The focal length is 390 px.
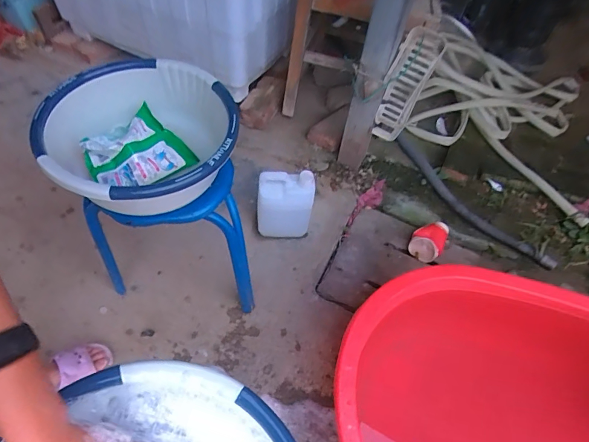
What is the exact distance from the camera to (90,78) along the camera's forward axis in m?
0.728

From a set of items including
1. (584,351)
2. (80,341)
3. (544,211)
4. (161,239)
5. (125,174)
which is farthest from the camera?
(544,211)

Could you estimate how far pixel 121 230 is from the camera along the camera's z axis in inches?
47.05

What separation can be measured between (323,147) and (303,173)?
0.367 meters

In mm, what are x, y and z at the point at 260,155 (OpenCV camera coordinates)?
(-128, -234, 1435)

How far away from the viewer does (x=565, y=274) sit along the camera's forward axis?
1.248 meters

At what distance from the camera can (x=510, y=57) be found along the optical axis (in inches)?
66.41

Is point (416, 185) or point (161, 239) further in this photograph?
point (416, 185)

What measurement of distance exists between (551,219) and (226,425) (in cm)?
129.5

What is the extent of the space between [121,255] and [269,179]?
1.646 ft

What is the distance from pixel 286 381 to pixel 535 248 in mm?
875

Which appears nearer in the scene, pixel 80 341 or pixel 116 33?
pixel 80 341

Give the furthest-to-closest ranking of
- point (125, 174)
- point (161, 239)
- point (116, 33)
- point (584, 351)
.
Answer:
point (116, 33), point (161, 239), point (584, 351), point (125, 174)

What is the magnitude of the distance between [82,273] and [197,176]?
2.283ft

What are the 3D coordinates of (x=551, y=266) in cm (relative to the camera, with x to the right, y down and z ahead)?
(77.7, 14.2, 124.3)

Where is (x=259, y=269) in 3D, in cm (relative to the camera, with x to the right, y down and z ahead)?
(-10.7, 14.5, 116.1)

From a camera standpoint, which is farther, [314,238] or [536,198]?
[536,198]

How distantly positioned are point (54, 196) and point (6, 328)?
1.127 meters

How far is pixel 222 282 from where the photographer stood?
1.094m

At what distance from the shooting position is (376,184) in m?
1.367

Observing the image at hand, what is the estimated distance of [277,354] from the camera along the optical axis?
101.6 cm

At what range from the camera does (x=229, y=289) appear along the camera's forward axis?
1074 mm

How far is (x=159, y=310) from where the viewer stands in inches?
41.69
